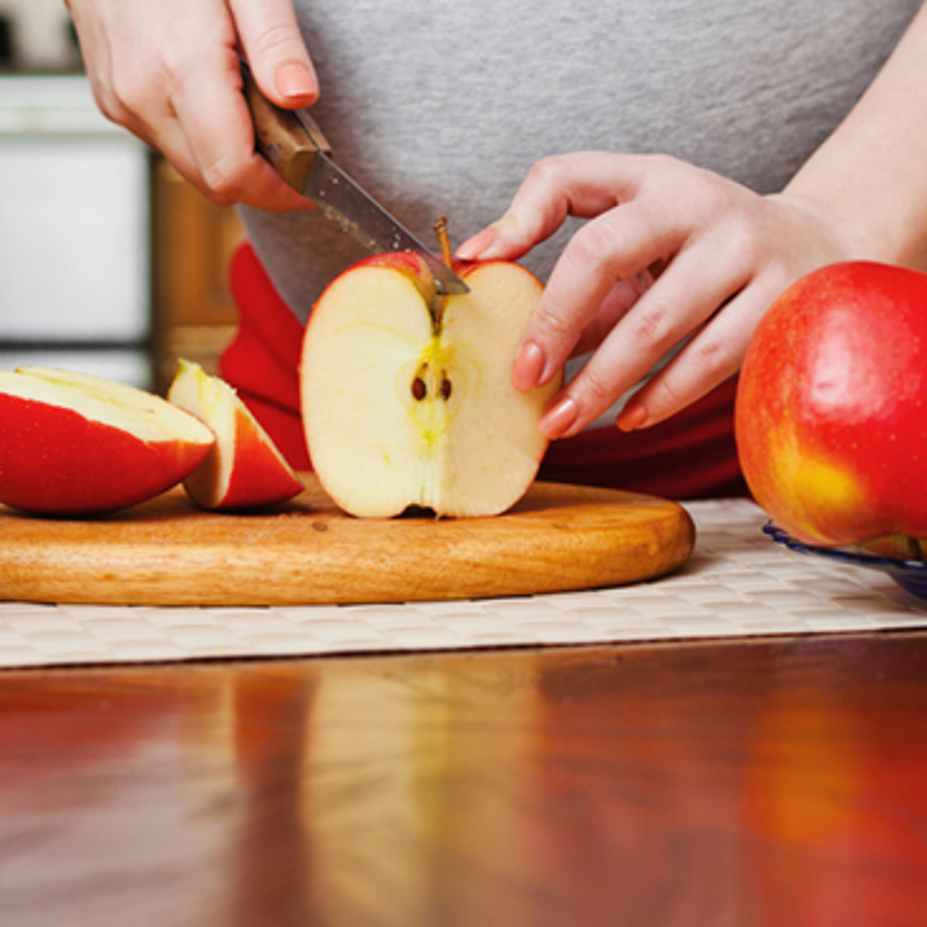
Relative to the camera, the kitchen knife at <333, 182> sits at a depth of 78.1 centimetres.
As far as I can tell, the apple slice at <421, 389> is 78.3 centimetres from the camera.
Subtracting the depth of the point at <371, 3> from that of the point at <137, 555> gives -19.0 centimetres.
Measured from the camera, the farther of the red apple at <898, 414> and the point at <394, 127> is the point at <394, 127>.
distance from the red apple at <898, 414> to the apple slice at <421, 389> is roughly 20.0 centimetres
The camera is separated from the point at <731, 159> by 89.5 centimetres.
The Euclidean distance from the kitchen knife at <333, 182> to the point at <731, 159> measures 17.9 centimetres.
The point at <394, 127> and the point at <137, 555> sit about 24.9 centimetres from each other.
